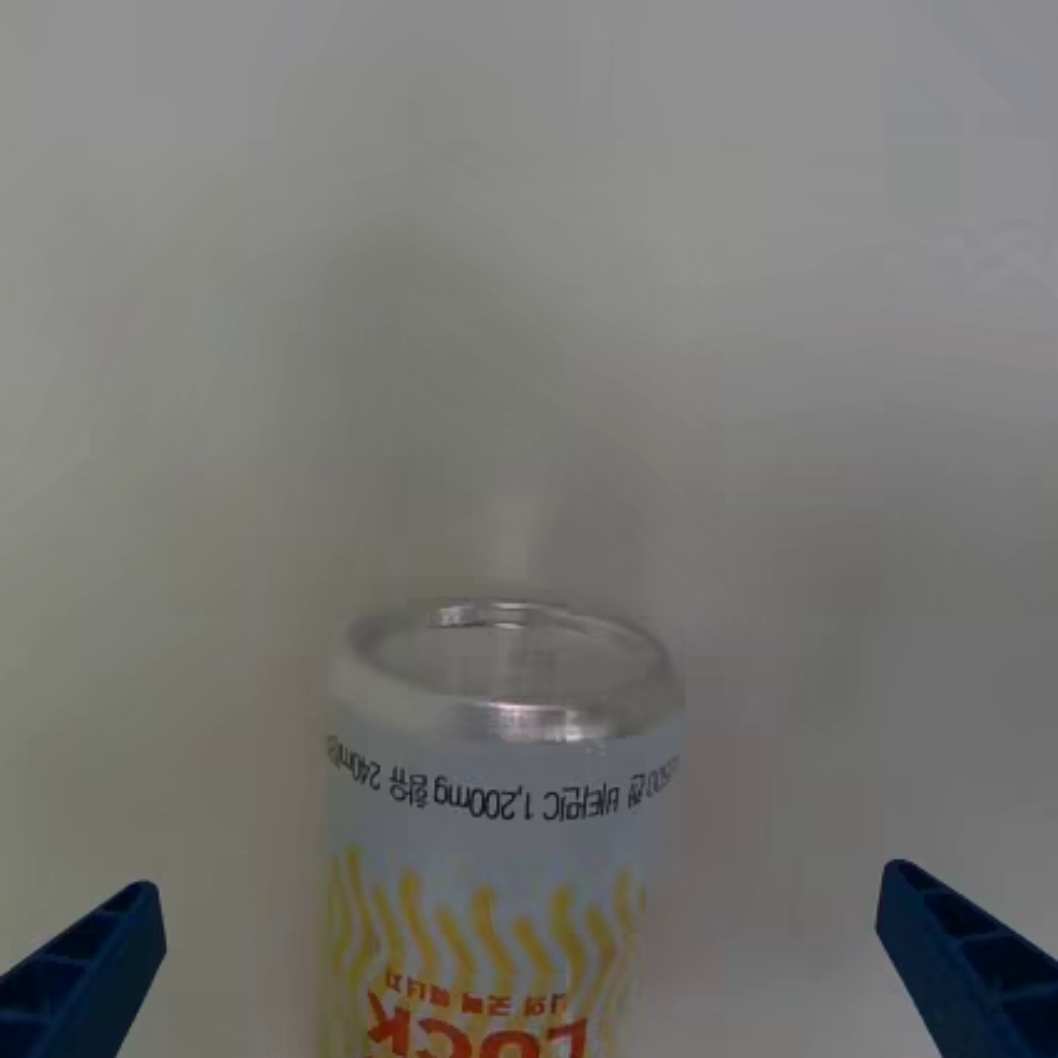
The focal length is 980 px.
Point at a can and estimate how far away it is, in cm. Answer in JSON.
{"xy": [500, 823], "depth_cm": 12.2}
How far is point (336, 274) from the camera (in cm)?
16.3
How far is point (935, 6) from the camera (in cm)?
13.2
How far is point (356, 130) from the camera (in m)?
0.16
